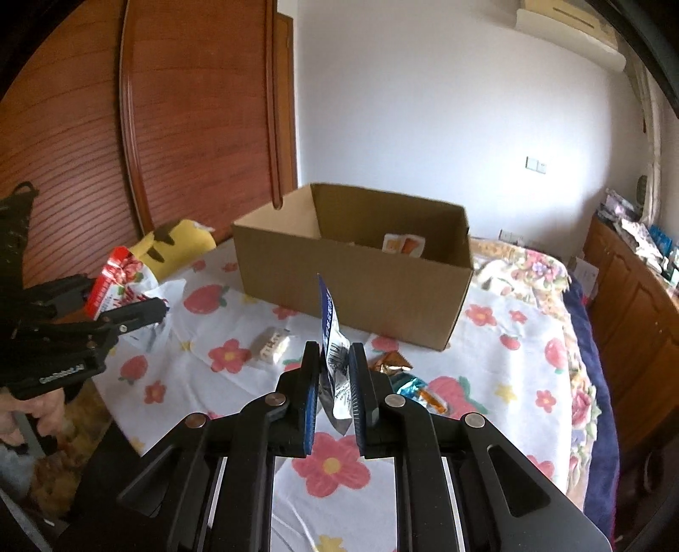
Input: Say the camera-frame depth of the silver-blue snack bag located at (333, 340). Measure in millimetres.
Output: ~111 millimetres
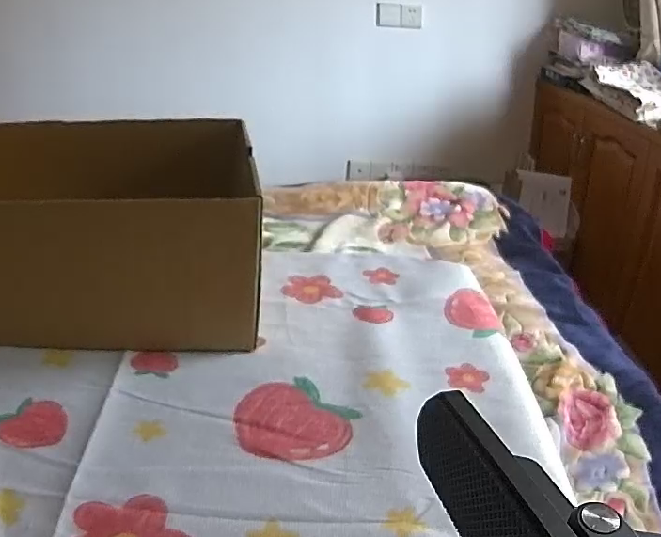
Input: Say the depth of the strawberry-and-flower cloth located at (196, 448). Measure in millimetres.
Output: ~328 millimetres
